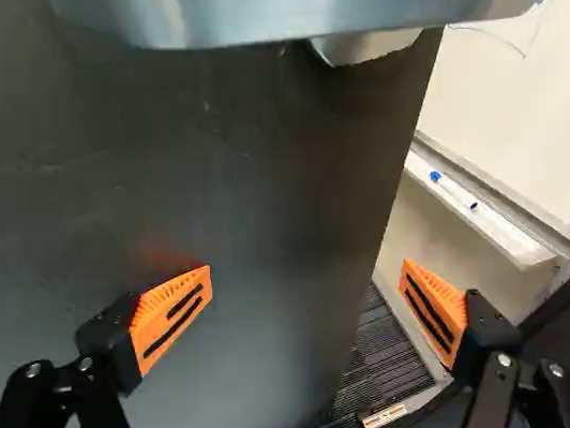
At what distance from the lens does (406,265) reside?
0.561 ft

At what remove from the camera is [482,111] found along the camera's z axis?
442mm

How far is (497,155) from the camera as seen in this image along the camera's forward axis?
17.21 inches

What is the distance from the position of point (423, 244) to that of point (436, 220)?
112mm

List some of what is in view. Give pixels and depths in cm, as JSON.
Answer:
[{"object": "marker", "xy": [455, 189], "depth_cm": 50.8}, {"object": "ledge", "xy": [498, 230], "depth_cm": 42.4}]

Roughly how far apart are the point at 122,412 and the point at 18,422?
0.033 meters

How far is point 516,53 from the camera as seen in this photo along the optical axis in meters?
0.367

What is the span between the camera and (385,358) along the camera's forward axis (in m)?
0.891

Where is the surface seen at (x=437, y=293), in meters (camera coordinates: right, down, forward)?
(0.083, 0.043, 0.135)

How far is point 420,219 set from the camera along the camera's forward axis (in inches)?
31.76

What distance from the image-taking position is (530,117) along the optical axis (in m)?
0.374

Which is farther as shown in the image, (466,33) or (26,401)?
(466,33)

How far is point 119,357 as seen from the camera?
109 millimetres

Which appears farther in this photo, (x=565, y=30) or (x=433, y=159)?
(x=433, y=159)

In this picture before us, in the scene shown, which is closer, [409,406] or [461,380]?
[461,380]

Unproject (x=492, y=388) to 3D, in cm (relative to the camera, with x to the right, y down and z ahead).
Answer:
(7.6, 6.4, 8.8)

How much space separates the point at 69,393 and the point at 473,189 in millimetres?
620

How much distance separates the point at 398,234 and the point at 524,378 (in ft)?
2.978
